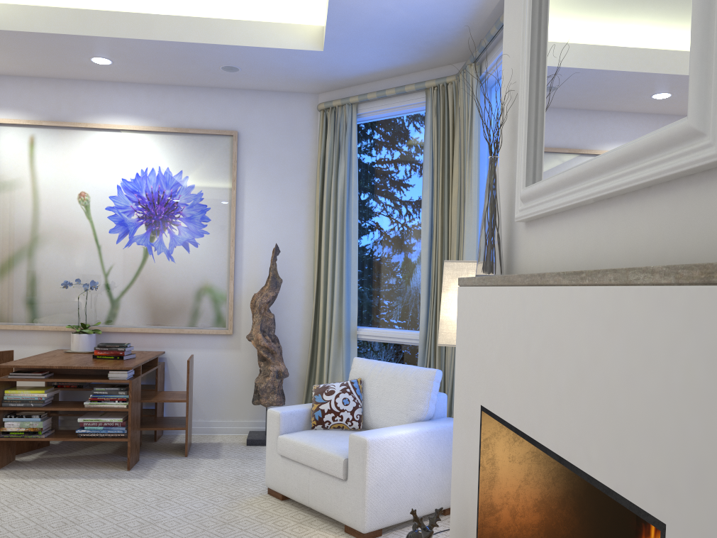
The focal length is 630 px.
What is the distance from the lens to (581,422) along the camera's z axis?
3.61ft

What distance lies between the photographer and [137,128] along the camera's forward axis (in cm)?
450

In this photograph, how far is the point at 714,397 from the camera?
2.47 feet

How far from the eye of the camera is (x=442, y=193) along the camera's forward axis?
12.9 ft

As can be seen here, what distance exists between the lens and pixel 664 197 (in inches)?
41.7

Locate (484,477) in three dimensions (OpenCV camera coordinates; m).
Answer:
(0.34, 0.57, 1.69)

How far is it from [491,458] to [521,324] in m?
0.48

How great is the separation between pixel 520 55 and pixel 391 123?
101 inches

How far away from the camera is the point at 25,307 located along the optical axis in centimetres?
441

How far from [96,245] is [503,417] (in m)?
3.72

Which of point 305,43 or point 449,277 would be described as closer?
point 449,277

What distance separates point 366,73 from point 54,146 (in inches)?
88.2

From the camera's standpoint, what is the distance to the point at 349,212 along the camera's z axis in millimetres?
4369

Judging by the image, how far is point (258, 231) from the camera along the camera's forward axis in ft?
15.0

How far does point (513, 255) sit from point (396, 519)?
1.53 metres

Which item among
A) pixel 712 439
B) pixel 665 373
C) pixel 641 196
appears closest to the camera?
pixel 712 439

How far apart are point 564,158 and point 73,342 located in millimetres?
3768

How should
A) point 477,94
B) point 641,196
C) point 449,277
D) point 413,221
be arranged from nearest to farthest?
point 641,196 → point 449,277 → point 477,94 → point 413,221

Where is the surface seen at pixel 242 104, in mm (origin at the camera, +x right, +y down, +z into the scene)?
(-839, -1181, 4601)

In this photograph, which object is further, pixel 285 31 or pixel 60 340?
pixel 60 340

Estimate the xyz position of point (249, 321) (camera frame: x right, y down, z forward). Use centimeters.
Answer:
(-80, 39, 456)

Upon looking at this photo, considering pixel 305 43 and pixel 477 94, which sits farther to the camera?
pixel 305 43

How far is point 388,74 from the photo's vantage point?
13.8 ft
